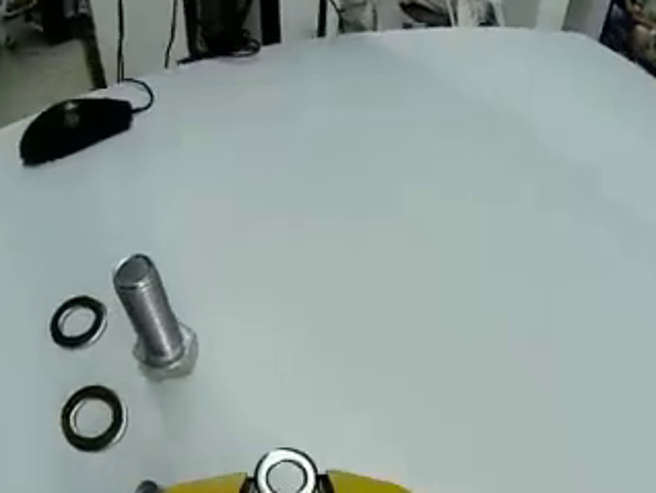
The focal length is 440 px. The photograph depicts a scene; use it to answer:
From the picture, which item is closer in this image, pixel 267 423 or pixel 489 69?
pixel 267 423

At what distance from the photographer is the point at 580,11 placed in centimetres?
295.7

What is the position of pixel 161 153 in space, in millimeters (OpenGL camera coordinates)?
(-133, 78, -333)

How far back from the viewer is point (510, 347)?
229 mm

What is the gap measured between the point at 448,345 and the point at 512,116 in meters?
0.31

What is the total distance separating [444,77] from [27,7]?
4.10 metres

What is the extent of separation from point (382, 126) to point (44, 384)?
0.33 metres

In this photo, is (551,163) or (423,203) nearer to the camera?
(423,203)

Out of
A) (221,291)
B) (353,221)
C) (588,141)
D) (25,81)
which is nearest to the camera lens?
(221,291)

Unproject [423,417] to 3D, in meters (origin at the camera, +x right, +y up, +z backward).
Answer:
(0.048, -0.081, -0.197)

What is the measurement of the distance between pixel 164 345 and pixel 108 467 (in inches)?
2.58

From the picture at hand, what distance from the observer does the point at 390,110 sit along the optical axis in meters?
0.40

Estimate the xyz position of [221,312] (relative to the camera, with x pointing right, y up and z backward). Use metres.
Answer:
(-0.057, -0.036, -0.230)

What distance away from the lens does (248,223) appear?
0.919 feet

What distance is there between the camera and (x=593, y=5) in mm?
2871

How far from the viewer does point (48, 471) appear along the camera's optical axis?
0.513 ft

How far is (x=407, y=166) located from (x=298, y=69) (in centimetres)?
20.5

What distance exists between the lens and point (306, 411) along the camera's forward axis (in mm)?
195

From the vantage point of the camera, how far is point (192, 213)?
284 millimetres

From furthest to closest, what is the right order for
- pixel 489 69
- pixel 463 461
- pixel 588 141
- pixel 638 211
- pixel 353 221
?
pixel 489 69, pixel 588 141, pixel 638 211, pixel 353 221, pixel 463 461

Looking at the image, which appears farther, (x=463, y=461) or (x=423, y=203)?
(x=423, y=203)

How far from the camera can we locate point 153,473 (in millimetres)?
165

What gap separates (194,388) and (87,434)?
60 millimetres
